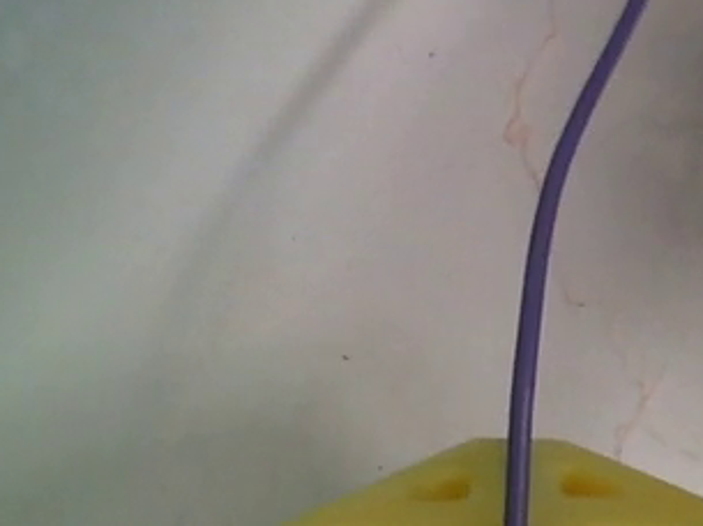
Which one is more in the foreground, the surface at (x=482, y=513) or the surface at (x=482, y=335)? surface at (x=482, y=513)
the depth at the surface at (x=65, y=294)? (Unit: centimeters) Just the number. 13.6
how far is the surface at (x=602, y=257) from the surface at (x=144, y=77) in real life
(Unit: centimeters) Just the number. 7.6
